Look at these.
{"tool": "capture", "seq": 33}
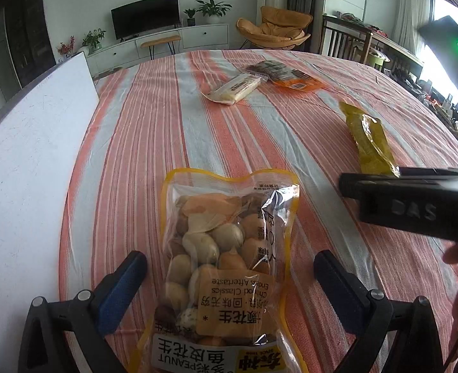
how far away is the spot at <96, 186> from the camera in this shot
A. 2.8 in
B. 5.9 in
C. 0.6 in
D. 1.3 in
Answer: B
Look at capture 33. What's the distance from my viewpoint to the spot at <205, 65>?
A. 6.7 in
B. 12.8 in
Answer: B
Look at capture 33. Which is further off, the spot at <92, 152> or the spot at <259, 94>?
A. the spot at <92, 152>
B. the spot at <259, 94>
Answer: B
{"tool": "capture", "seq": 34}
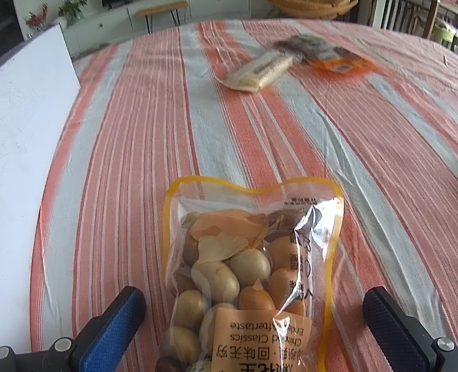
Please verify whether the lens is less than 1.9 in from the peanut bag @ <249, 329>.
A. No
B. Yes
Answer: A
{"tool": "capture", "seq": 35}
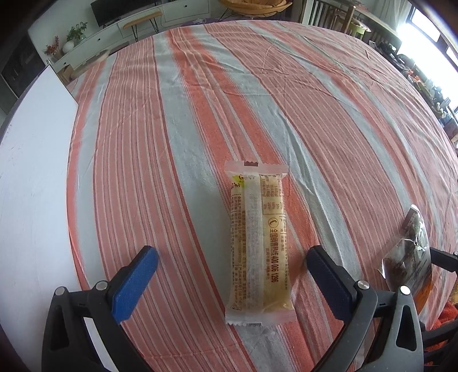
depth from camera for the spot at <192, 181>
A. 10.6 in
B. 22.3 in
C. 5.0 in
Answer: C
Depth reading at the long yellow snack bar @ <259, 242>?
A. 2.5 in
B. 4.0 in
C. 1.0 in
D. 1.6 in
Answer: B
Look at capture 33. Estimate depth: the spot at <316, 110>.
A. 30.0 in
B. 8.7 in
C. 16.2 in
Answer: B
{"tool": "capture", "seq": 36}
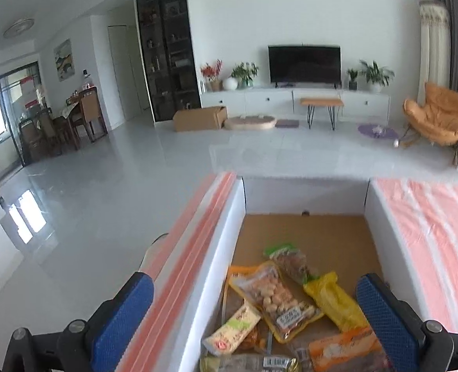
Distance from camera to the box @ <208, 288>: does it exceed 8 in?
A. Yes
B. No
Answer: A
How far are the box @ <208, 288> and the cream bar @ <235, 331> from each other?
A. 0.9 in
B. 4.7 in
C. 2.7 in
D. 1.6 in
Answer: C
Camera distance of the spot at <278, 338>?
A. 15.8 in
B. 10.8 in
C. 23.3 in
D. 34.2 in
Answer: B
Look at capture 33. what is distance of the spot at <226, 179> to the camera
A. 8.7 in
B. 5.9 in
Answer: B
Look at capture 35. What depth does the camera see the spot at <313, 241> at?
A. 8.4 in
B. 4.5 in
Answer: B
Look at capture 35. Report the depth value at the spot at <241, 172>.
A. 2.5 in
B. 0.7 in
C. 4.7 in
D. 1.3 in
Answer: C
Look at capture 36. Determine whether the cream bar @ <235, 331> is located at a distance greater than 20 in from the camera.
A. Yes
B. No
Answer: B
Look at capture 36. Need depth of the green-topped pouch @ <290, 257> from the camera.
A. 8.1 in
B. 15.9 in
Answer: B
